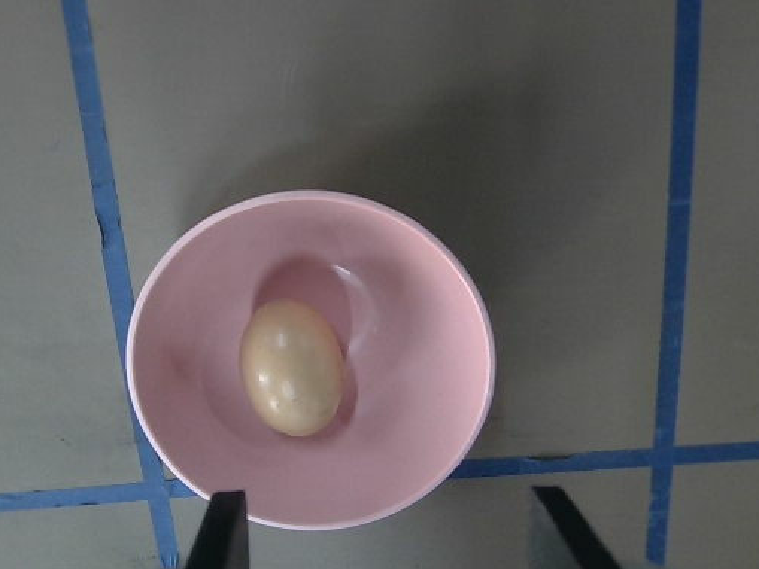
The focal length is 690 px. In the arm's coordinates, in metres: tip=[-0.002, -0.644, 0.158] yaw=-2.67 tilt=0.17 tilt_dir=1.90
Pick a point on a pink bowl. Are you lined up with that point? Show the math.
Pink bowl: at (404, 310)
Where the gripper would land: (366, 320)
Error right in the picture ≈ 0.016 m
Error up in the picture ≈ 0.007 m
Picture right, in the arm's axes = (cos(yaw), sin(yaw)) = (cos(-2.67), sin(-2.67)) = (-0.891, -0.454)
Picture up, in the arm's axes = (-sin(yaw), cos(yaw)) = (0.454, -0.891)
Move = error right × picture right + error up × picture up = 0.016 × (-0.891, -0.454) + 0.007 × (0.454, -0.891) = (-0.011, -0.014) m
New position = tip + move = (-0.002, -0.644) + (-0.011, -0.014) = (-0.013, -0.658) m
Length of the move = √((-0.011)² + (-0.014)²) = 0.018 m
Lined up (within 0.02 m)? 0.018 < 0.02, so yes
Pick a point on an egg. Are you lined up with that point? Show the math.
Egg: at (291, 356)
Where the gripper would land: (366, 320)
Error right in the picture ≈ -0.031 m
Error up in the picture ≈ -0.006 m
Picture right, in the arm's axes = (cos(yaw), sin(yaw)) = (cos(-2.67), sin(-2.67)) = (-0.891, -0.454)
Picture up, in the arm's axes = (-sin(yaw), cos(yaw)) = (0.454, -0.891)
Move = error right × picture right + error up × picture up = -0.031 × (-0.891, -0.454) + (-0.006) × (0.454, -0.891) = (0.025, 0.019) m
New position = tip + move = (-0.002, -0.644) + (0.025, 0.019) = (0.023, -0.625) m
Length of the move = √(0.025² + 0.019²) = 0.031 m
Lined up (within 0.02 m)? 0.031 ≥ 0.02, so no
